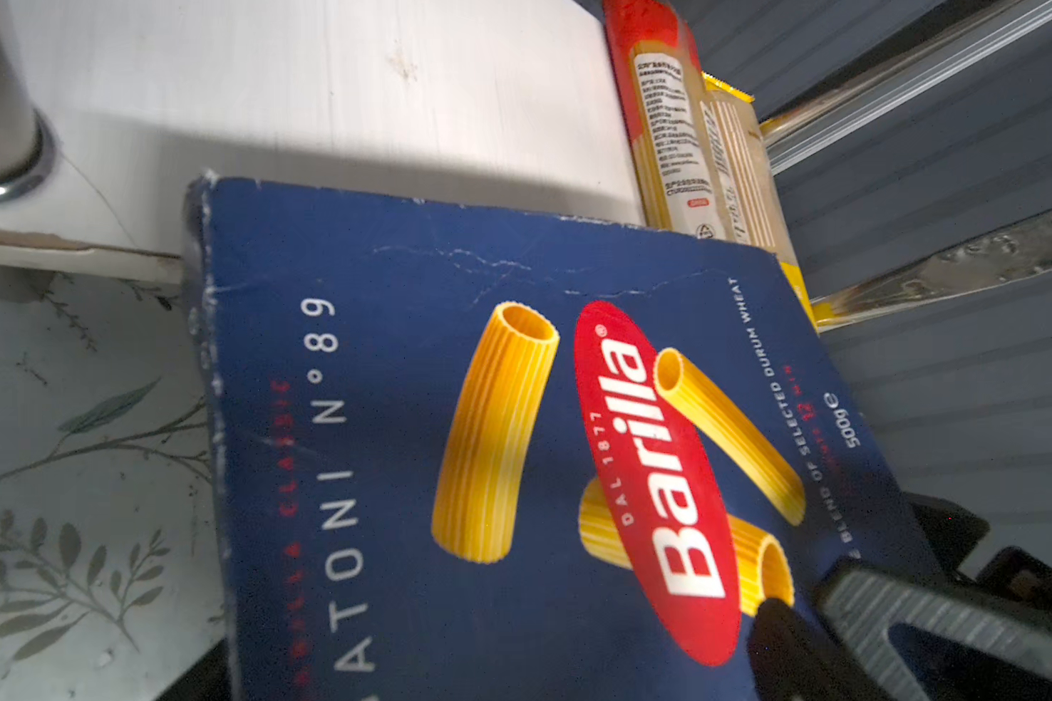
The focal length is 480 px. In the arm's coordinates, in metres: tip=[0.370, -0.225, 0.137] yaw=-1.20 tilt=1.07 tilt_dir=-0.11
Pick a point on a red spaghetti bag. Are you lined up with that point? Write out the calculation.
Red spaghetti bag: pixel (651, 73)
Spot straight below the gripper: (516, 630)
Gap right in the picture ≈ 0.124 m
Gap up in the picture ≈ 0.273 m
Picture right, in the arm's axes = (cos(yaw), sin(yaw)) = (cos(-1.20), sin(-1.20)) = (0.362, -0.932)
Picture up, in the arm's axes = (-sin(yaw), cos(yaw)) = (0.932, 0.362)
Move = gap right × picture right + gap up × picture up = 0.124 × (0.362, -0.932) + 0.273 × (0.932, 0.362) = (0.299, -0.017) m
Goal = tip + move = (0.370, -0.225) + (0.299, -0.017) = (0.669, -0.242) m
Distance to move = √(0.299² + (-0.017)²) = 0.299 m
Lined up (within 0.02 m)? 0.299 ≥ 0.02, so no
